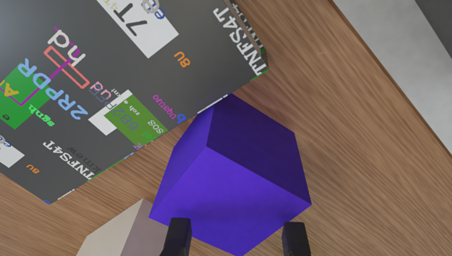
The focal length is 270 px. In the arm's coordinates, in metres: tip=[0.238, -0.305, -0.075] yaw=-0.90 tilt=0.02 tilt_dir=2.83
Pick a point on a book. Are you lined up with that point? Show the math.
Book: pixel (110, 80)
Going straight down, the gripper lands at: (237, 216)
Error right in the image ≈ -0.065 m
Error up in the image ≈ 0.060 m
Image right, in the arm's axes = (cos(yaw), sin(yaw)) = (cos(-0.90), sin(-0.90)) = (0.622, -0.783)
Image up, in the arm's axes = (-sin(yaw), cos(yaw)) = (0.783, 0.622)
Move = error right * image right + error up * image up = -0.065 * (0.622, -0.783) + 0.060 * (0.783, 0.622) = (0.007, 0.088) m
Target = tip + move = (0.238, -0.305) + (0.007, 0.088) = (0.245, -0.217) m
Distance to move = sqrt(0.007^2 + 0.088^2) = 0.088 m
Lined up (within 0.02 m)? 0.088 >= 0.02, so no
